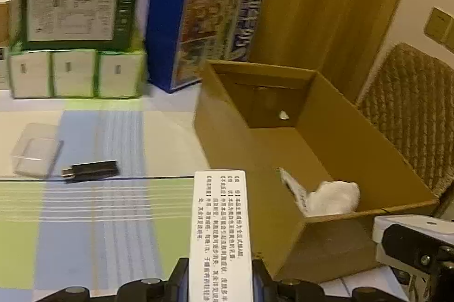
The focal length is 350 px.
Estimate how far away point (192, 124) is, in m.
0.61
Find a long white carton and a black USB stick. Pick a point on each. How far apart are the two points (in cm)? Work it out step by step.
Long white carton: at (223, 241), depth ≈ 14.4 cm
Black USB stick: at (90, 171), depth ≈ 45.3 cm
Offset in the image plane ≈ 18.7 cm
Depth offset = 45.3 - 14.4 = 30.9 cm
Distance = √(offset in the image plane² + depth offset²) = √(18.7² + 30.9²) = 36.1 cm
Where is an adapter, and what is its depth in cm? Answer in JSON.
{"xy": [428, 231], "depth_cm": 16.3}
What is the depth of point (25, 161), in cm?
44.9
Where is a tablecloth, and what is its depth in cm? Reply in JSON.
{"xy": [0, 231], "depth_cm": 35.5}
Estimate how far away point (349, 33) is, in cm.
92.6
